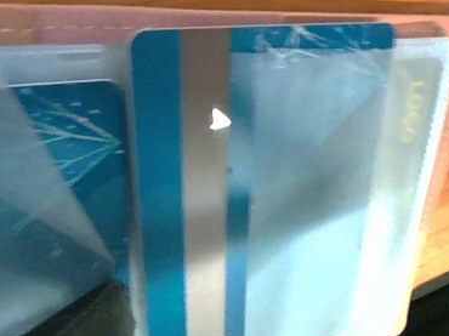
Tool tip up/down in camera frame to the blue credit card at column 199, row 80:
Up.
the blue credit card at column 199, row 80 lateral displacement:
16 mm to the left.
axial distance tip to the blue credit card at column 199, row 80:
7 mm.
